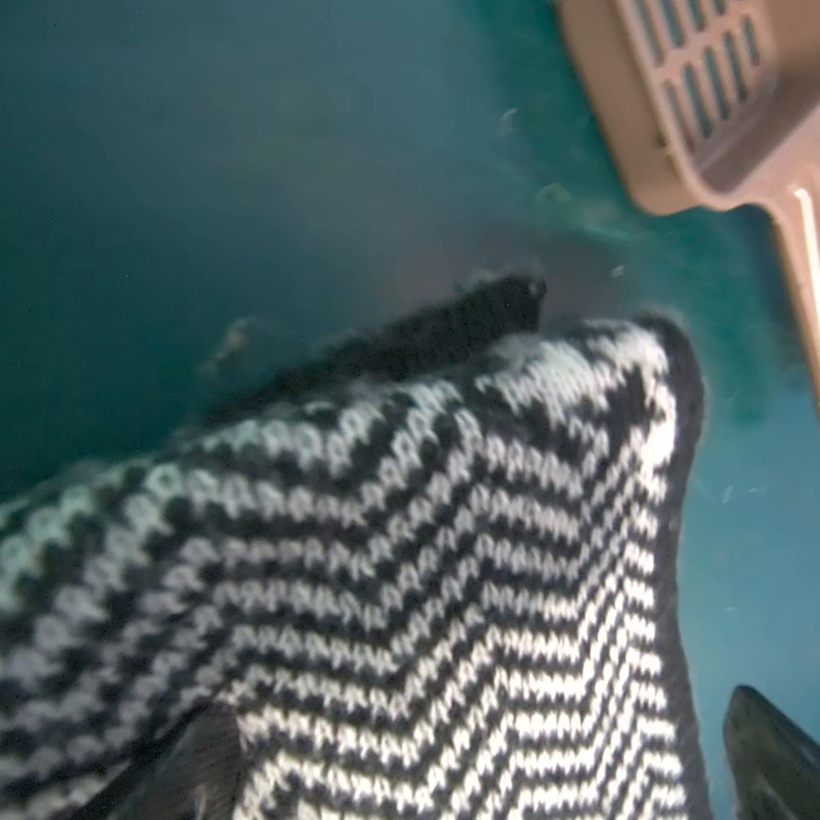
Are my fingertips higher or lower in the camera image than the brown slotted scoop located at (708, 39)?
lower
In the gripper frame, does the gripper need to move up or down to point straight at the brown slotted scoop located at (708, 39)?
up
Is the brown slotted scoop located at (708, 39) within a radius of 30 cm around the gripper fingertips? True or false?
true
